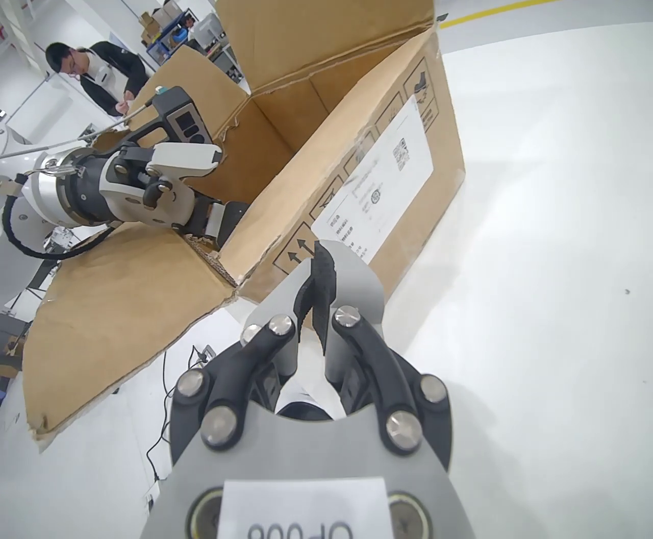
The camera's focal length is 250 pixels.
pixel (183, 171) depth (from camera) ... 16.4 cm.
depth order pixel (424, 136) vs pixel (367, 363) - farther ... Pixel (424, 136).
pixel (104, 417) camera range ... 153.6 cm.
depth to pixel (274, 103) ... 34.1 cm.
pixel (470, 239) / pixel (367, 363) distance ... 22.8 cm.
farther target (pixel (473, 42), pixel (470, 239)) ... Pixel (473, 42).
